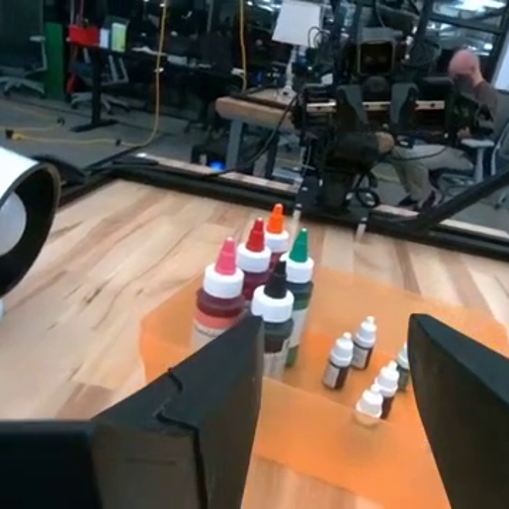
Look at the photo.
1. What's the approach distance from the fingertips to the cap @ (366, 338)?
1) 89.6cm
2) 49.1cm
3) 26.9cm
3
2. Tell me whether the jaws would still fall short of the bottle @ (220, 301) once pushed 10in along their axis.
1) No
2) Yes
1
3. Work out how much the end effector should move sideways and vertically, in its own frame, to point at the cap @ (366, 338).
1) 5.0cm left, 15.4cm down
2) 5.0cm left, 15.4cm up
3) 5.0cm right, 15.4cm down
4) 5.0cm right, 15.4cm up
3
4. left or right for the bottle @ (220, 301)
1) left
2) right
1
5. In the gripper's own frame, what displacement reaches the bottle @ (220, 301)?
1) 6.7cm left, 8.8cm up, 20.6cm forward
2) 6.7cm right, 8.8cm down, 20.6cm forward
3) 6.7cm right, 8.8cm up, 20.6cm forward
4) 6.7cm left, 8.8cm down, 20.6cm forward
4
